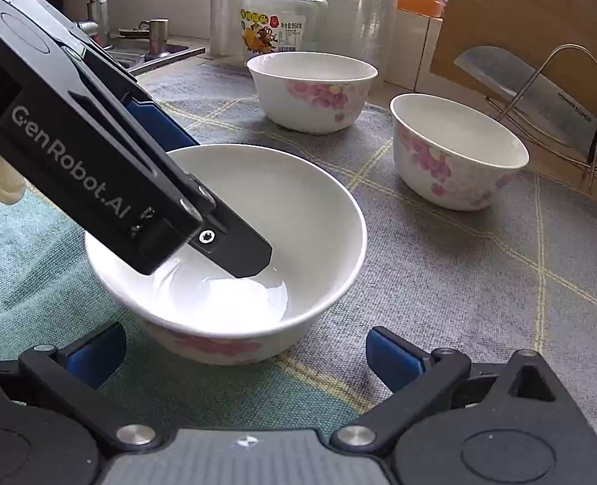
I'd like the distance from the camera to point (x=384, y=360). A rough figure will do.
Close to 5 in.
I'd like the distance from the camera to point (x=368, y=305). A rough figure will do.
Close to 7 in.
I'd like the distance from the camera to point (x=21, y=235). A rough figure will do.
Close to 7 in.
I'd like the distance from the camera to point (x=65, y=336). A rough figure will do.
Close to 5 in.
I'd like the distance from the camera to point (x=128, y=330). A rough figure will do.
Close to 6 in.
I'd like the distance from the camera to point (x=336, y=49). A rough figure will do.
Close to 19 in.
